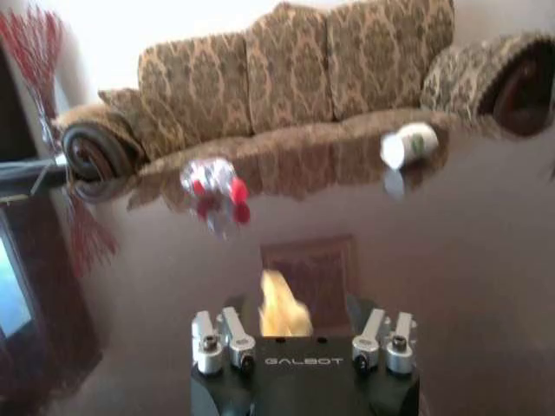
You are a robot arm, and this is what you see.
### Please tell me the depth of the spot at (68, 48) as seen from the camera.
A. 3.6 feet
B. 7.0 feet
C. 1.9 feet
B.

### The spot at (18, 53) closer than 4.1 feet to the lens?
A. Yes
B. No
B.

### Estimate the distance from the camera to the spot at (57, 100).
A. 7.3 feet
B. 3.8 feet
A.

